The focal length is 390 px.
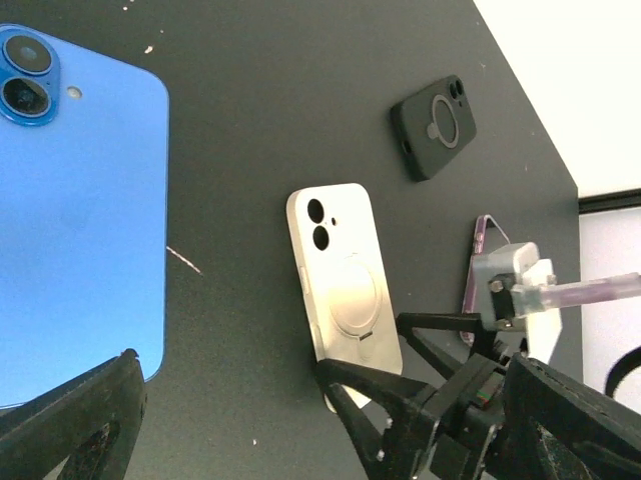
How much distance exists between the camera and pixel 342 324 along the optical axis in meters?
0.26

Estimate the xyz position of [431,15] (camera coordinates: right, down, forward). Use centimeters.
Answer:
(12.1, -25.1, 42.9)

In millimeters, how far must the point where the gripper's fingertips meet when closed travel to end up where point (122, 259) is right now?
118

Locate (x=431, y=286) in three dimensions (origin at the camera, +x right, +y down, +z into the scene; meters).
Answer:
(0.101, 0.040, 0.361)

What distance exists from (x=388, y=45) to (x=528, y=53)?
36.4cm

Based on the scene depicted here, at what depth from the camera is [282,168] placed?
25.2 centimetres

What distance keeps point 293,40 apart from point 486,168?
0.31 meters

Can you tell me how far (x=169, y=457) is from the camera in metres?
0.18

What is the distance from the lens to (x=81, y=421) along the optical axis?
0.07 m

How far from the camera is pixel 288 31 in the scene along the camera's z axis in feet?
0.89

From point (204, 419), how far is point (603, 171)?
2.971ft

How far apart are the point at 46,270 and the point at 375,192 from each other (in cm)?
23.0

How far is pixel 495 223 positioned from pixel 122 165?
15.86 inches

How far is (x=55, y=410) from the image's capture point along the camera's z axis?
0.215ft

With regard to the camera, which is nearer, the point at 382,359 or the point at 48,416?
the point at 48,416

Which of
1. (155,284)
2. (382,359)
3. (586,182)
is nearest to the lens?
(155,284)

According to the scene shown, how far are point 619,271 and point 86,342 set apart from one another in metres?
0.94

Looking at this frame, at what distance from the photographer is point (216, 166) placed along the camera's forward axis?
0.22 metres

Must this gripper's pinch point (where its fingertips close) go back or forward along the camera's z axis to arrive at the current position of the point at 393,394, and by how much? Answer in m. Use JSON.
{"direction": "forward", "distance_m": 0.091}

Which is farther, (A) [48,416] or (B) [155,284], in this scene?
(B) [155,284]

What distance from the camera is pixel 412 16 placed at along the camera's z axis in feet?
1.30

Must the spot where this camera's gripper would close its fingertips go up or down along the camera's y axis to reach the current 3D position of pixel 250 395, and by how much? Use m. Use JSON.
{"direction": "down", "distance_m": 0.051}

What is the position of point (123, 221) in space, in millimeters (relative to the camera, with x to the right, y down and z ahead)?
(-87, -10, 173)

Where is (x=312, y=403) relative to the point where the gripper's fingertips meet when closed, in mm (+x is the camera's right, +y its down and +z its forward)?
(-6, 68, 150)

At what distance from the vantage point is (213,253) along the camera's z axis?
0.21m

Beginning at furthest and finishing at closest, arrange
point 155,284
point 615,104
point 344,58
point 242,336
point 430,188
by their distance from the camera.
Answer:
point 615,104
point 430,188
point 344,58
point 242,336
point 155,284

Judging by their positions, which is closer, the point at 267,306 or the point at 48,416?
the point at 48,416
